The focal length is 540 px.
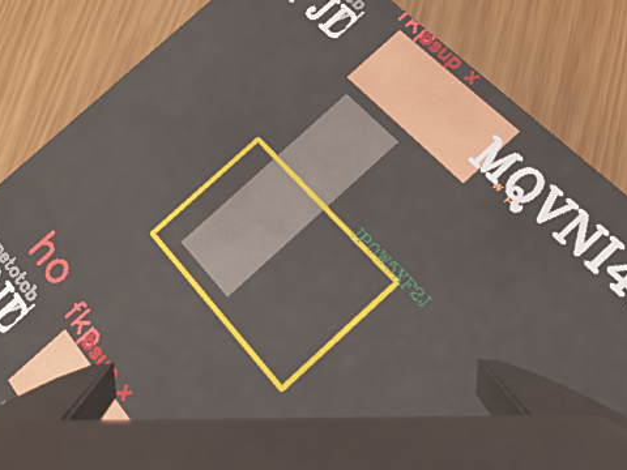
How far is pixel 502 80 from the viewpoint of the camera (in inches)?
10.34

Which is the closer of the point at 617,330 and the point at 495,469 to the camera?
the point at 495,469

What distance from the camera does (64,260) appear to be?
0.638 feet

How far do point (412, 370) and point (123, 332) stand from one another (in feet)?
0.321

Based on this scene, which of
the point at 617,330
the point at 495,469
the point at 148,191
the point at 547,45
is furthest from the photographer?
the point at 547,45

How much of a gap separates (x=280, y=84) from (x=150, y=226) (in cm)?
7.0

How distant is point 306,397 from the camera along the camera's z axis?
17.3cm

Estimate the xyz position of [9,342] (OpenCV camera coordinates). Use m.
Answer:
(-0.108, 0.038, 0.190)

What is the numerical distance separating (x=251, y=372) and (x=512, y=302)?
0.086 metres

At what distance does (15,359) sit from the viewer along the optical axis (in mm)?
188

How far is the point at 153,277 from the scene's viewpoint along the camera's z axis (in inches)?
7.44

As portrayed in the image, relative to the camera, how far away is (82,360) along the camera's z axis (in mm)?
185

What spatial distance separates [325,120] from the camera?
0.195 metres

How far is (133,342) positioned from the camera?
0.184 meters

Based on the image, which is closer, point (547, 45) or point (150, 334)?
point (150, 334)

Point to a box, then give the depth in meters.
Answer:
[318,240], 0.185 meters

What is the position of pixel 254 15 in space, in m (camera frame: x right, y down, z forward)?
(-0.023, -0.085, 0.209)
